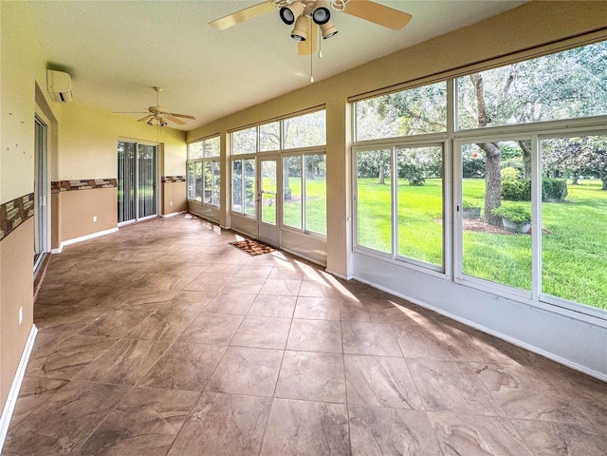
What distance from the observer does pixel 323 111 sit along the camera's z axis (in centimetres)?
456

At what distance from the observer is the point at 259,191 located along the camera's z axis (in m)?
6.43

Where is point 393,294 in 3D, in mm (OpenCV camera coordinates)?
(1121, 825, 3691)

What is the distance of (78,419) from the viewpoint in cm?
173

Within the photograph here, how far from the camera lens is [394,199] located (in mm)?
3674

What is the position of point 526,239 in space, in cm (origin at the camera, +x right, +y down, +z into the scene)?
(196, 10, 260)

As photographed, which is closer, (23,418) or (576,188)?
(23,418)

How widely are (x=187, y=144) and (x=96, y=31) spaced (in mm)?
7212

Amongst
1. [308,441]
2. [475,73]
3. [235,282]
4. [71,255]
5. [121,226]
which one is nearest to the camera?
[308,441]

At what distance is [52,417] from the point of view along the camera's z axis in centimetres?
175

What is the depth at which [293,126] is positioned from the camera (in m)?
5.30

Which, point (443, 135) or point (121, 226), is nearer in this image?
point (443, 135)

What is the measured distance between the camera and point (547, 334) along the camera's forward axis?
244 cm

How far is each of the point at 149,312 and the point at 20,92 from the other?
2161mm

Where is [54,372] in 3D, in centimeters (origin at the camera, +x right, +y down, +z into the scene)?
(-181, 105, 215)

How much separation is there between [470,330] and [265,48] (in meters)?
3.74

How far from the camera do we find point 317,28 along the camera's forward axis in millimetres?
2438

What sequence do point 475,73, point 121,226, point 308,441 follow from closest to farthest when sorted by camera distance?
point 308,441, point 475,73, point 121,226

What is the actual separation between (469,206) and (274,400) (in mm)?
2507

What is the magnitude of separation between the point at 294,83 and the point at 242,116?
2399mm

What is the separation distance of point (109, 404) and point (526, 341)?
3230mm

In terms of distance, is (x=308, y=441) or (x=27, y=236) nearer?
(x=308, y=441)

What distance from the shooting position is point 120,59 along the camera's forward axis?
383 centimetres
